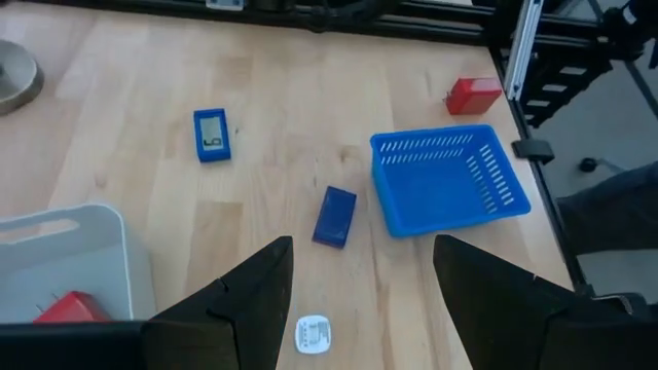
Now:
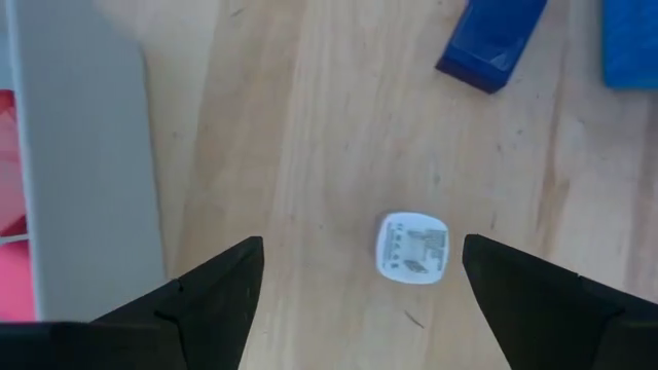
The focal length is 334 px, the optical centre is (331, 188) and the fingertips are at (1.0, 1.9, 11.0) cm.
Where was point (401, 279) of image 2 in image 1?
[310, 351]
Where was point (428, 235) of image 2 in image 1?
[319, 325]
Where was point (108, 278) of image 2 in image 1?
out of view
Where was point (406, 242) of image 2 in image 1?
[309, 331]
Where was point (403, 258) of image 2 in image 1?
[309, 340]
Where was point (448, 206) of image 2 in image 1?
[332, 310]
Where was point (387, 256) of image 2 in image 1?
[301, 341]
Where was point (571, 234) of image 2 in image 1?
[396, 315]
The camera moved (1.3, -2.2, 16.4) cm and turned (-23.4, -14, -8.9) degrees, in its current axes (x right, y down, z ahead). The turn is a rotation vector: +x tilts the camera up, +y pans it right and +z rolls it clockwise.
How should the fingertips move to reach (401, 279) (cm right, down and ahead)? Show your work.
Same point in image 1: (310, 351)
Lens distortion: small
Corrected for the turn = (310, 351) rotated by (23.4, 14, 8.9) degrees = (378, 205)
Shift in y = 205 - 279 = -74 px
Pixels from centre = 205 - 188 = 17 px
Depth = (focal length · move down - pixels from centre · move ahead) / shift = (334 · (-2.2) - 17 · 16.4) / (-74) = (-734.8 - 278.8) / (-74) = -1013.6 / (-74) = 13.7 cm
Right of the camera = (x - centre x) · depth / focal length = (401 - 331) · 13.7 / 334 = 2.9 cm
Down from the camera = (y - centre y) · depth / focal length = (279 - 188) · 13.7 / 334 = 3.7 cm
Offset = (right, down, depth) - fingertips = (2.9, 3.7, 13.7) - (1.0, 1.9, 11.0) = (1.9, 1.8, 2.7) cm
If I closed now, would that point be between the fingertips? no
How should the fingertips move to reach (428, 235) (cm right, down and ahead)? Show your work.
Same point in image 1: (319, 325)
Lens distortion: small
Corrected for the turn = (319, 325) rotated by (23.4, 14, 8.9) degrees = (391, 185)
Shift in y = 185 - 235 = -50 px
Pixels from centre = 185 - 188 = -3 px
Depth = (focal length · move down - pixels from centre · move ahead) / shift = (334 · (-2.2) - (-3) · 16.4) / (-50) = (-734.8 - (-49.2)) / (-50) = -685.6 / (-50) = 13.7 cm
Right of the camera = (x - centre x) · depth / focal length = (428 - 331) · 13.7 / 334 = 4.0 cm
Down from the camera = (y - centre y) · depth / focal length = (235 - 188) · 13.7 / 334 = 1.9 cm
Offset = (right, down, depth) - fingertips = (4.0, 1.9, 13.7) - (1.0, 1.9, 11.0) = (3.0, 0.0, 2.7) cm
If I closed now, would that point be between the fingertips? no
